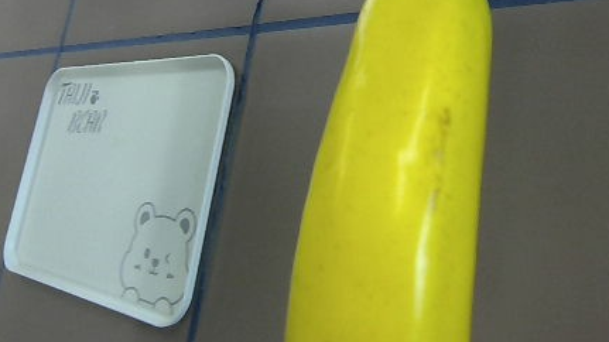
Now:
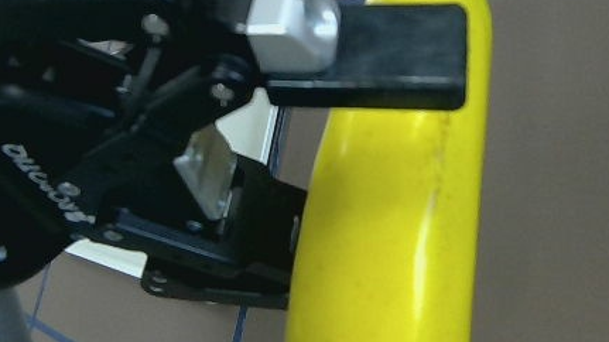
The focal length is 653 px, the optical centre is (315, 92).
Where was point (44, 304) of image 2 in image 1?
out of view
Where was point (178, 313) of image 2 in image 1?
[128, 335]
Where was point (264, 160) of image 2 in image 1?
[212, 184]
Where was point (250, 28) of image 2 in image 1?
moved
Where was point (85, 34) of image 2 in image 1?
moved
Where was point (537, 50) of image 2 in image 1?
hidden
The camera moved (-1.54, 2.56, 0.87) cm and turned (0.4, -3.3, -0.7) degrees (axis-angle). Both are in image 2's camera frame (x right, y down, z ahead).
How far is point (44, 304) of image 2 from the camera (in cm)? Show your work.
Match in image 1: out of view, so can't triangulate
Depth by eye ≈ 83.9 cm
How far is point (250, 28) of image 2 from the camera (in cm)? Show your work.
Match in image 1: it moved, so can't triangulate
Depth by eye ≈ 11.3 cm
